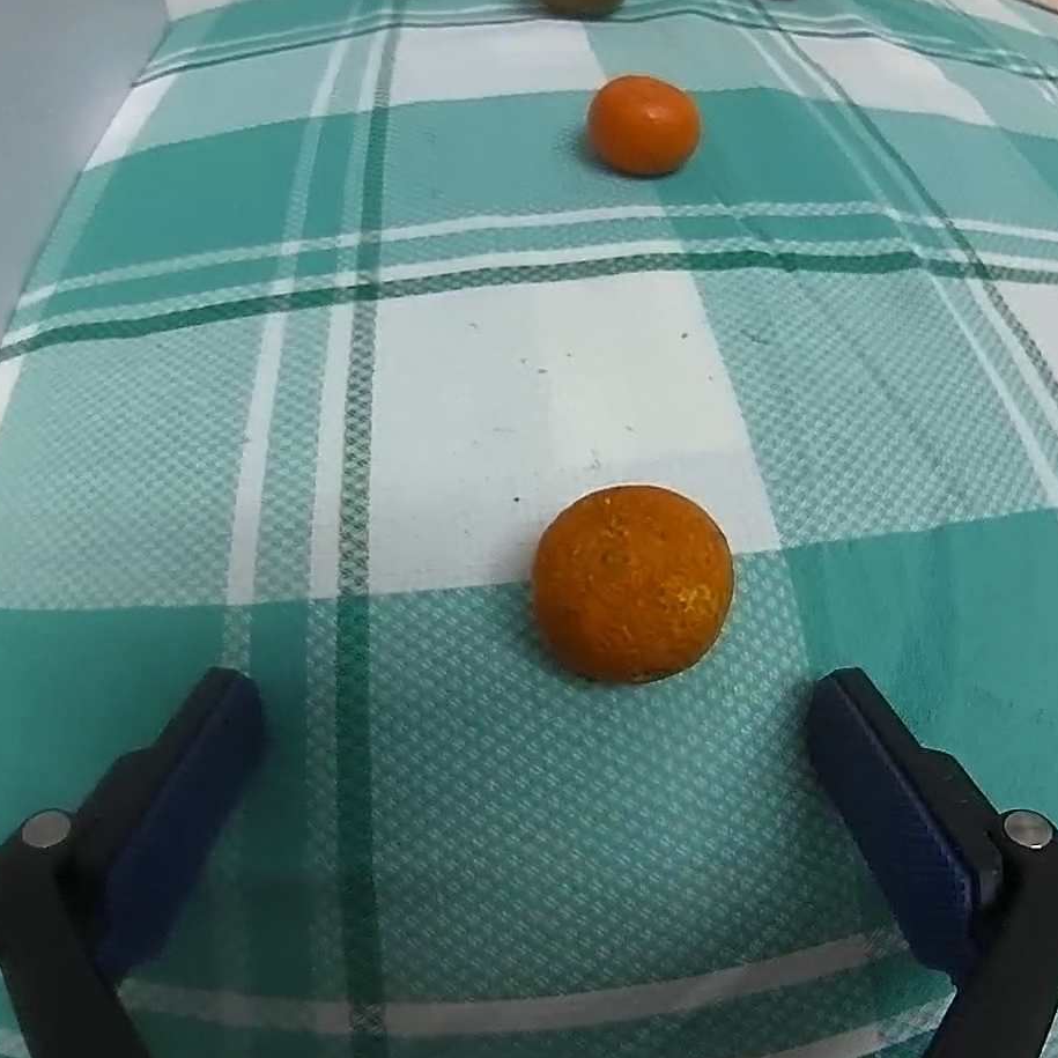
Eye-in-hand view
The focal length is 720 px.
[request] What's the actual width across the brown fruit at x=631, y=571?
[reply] It measures about 1.2 inches.
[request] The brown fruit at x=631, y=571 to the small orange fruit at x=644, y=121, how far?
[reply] 5.3 inches or so.
